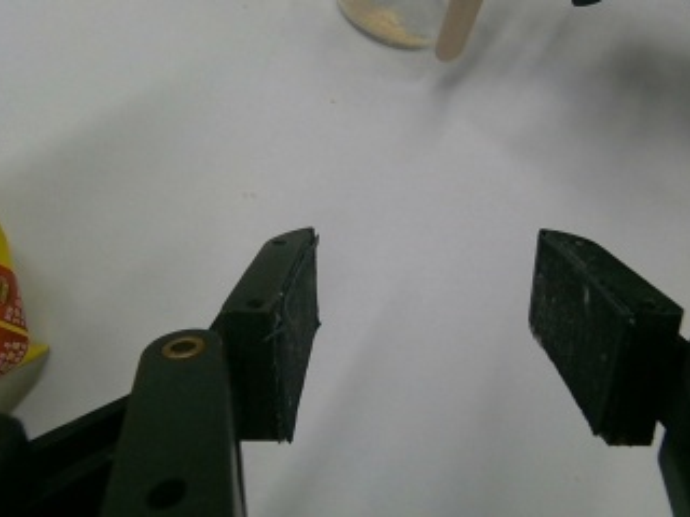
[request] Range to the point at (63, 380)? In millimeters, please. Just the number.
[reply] 168
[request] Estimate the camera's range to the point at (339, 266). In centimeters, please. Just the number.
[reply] 20.7
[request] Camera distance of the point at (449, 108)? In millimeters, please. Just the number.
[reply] 266
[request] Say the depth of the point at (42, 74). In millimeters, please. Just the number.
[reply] 228
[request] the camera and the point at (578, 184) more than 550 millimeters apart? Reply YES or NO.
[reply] NO.
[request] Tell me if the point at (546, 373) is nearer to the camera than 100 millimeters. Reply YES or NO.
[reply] NO.
